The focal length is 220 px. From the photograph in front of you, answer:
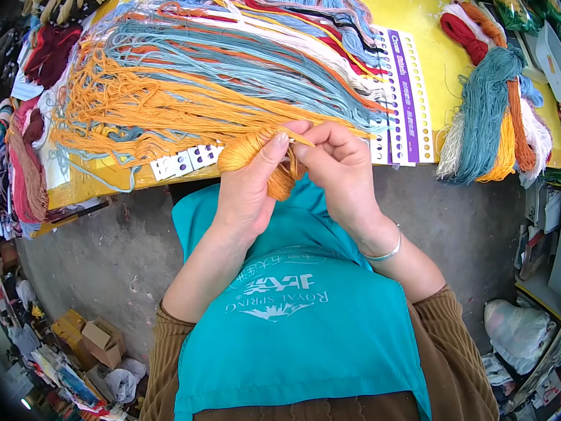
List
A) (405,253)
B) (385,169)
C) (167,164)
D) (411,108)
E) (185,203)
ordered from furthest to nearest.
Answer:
(385,169) → (185,203) → (167,164) → (411,108) → (405,253)

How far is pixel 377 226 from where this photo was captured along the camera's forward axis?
0.758 ft

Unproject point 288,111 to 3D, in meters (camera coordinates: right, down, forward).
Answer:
(0.010, -0.137, 0.290)

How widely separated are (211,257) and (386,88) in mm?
338

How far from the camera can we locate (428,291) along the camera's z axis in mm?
257

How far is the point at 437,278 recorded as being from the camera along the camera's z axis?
25.8 centimetres

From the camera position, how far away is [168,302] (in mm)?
282

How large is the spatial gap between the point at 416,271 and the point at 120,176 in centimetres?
52.6

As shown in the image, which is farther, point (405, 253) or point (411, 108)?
point (411, 108)

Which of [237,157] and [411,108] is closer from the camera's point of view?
[237,157]

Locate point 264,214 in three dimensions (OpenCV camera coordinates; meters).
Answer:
(-0.018, 0.005, 0.255)

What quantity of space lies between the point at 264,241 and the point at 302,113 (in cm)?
21.8

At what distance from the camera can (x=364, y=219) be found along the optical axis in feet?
0.736

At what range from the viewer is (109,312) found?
1.290 m

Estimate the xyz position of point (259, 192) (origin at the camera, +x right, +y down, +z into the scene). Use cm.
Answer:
(-2.0, -1.8, 21.8)

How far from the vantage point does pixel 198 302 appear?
10.50 inches

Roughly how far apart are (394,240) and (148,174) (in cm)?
40.2

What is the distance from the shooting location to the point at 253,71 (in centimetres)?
27.6

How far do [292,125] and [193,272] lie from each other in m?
0.210

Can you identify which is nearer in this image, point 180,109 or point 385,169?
point 180,109

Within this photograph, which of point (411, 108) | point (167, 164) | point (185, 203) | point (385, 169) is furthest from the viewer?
point (385, 169)

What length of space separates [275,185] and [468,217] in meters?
1.255

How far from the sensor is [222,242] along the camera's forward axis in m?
0.236
